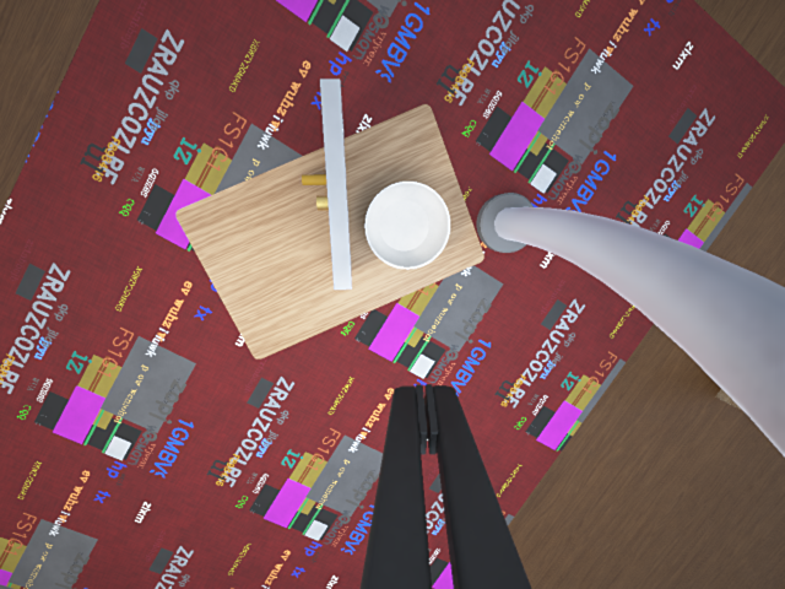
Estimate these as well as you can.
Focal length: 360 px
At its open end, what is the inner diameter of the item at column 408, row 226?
115 millimetres
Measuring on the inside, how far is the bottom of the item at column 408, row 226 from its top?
39 millimetres
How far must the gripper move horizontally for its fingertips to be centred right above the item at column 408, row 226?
73 millimetres
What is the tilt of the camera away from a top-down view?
13 deg
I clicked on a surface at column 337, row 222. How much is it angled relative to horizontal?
0 deg
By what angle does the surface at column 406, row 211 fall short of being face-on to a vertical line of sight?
0 deg
